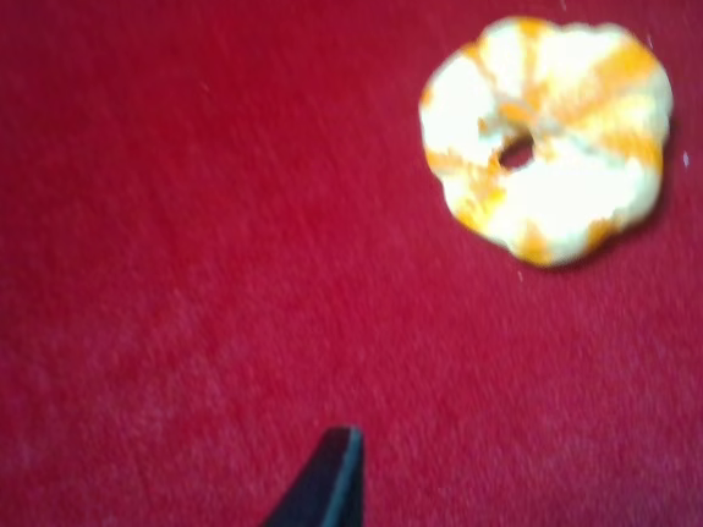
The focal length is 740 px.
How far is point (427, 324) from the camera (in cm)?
32.8
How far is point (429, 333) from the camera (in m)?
0.327
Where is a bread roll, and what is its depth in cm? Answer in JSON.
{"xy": [547, 137], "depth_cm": 32.0}
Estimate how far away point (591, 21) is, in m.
0.364
